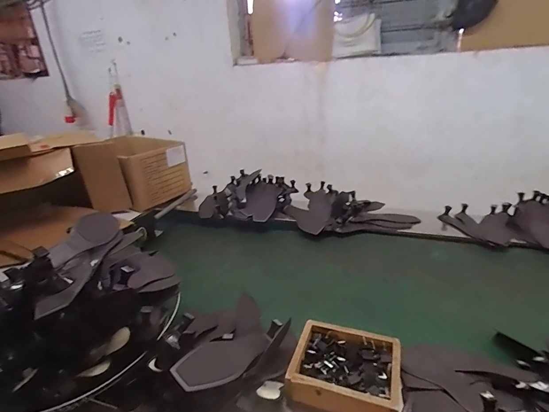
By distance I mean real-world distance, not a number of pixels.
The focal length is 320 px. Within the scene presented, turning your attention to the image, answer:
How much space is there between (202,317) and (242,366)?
26.1 centimetres

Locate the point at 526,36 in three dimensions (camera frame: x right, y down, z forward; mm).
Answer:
(1312, -884, 1670)

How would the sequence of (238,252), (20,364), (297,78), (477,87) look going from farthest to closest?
(297,78), (477,87), (238,252), (20,364)

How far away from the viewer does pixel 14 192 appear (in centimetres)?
109.5

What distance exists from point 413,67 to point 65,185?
5.882 ft

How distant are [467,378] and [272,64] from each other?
1.842 m

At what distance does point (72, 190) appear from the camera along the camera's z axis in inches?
49.25

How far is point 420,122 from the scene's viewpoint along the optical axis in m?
1.808

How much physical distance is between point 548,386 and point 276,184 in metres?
0.989

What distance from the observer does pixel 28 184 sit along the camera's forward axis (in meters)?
1.079

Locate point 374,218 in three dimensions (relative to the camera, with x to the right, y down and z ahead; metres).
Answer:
(0.361, 0.045, 1.153)

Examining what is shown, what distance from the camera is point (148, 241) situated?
4.130 feet

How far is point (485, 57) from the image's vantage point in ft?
5.199

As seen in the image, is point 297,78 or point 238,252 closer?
point 238,252

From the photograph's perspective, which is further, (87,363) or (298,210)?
(298,210)

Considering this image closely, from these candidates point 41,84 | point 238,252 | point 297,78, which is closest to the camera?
point 238,252

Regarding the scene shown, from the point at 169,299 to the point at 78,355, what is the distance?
19.4 centimetres

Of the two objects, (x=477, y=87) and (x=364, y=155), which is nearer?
(x=477, y=87)

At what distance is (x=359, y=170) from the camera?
6.198 ft

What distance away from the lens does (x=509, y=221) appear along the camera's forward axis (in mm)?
1058

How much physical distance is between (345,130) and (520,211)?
1112 millimetres

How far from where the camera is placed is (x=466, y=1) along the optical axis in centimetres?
159.9

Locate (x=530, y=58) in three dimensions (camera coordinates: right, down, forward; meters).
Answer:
(1.215, -0.701, 1.522)
